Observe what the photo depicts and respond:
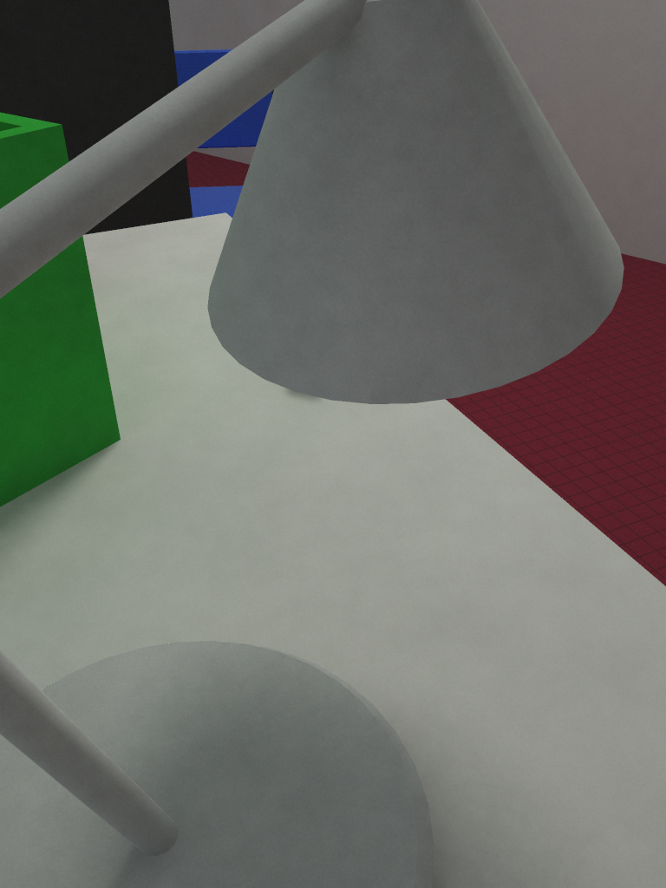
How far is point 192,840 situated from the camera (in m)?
0.25

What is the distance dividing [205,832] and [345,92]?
21.5cm

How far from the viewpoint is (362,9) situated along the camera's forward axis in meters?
0.21

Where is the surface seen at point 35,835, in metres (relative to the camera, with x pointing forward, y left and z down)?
(0.252, 0.090, 0.118)

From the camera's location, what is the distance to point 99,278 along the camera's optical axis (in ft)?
2.22

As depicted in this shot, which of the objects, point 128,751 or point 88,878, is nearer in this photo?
point 88,878

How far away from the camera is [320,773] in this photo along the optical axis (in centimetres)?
26.8

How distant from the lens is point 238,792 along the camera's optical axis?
263 millimetres

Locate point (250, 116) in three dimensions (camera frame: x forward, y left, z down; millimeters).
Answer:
(2493, 247, -977)

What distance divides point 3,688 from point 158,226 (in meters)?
0.67

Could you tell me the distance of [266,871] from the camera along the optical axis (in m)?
0.24

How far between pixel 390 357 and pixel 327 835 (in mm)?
143

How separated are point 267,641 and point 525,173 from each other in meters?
0.21

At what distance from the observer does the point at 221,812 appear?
0.26 metres

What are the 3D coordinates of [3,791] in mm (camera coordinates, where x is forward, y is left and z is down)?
(265, 105, 110)

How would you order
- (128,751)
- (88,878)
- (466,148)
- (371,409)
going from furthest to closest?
(371,409)
(128,751)
(88,878)
(466,148)

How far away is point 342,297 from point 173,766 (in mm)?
160

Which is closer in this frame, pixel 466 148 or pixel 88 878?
pixel 466 148

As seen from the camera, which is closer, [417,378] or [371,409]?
[417,378]

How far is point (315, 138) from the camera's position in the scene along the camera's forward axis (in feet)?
0.73

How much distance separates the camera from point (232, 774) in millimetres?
268

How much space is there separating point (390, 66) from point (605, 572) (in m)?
0.25

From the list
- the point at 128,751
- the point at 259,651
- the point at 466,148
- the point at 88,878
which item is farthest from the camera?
the point at 259,651
